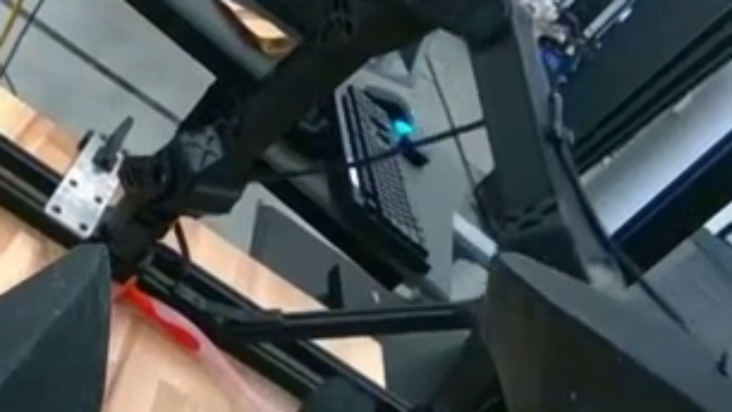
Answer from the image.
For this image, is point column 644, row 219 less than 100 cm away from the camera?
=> yes
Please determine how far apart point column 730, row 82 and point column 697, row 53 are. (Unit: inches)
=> 17.6 in
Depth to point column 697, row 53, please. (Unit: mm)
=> 3643 mm
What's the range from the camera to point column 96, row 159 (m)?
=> 0.797 m
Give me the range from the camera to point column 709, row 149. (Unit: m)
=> 0.651 m
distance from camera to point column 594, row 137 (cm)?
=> 379.0 cm
